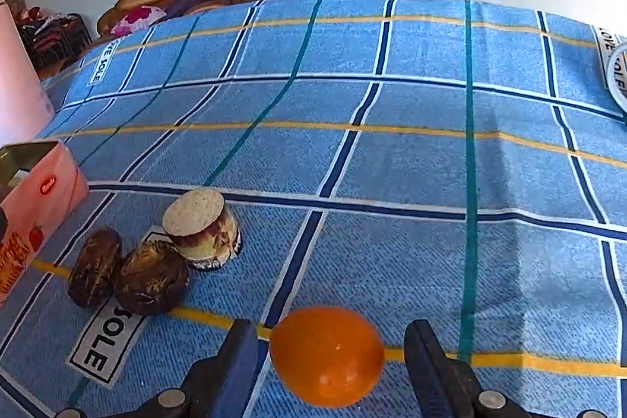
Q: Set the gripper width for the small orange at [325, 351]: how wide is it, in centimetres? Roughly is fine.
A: 4 cm.
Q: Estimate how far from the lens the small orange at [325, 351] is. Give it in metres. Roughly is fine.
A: 0.10 m.
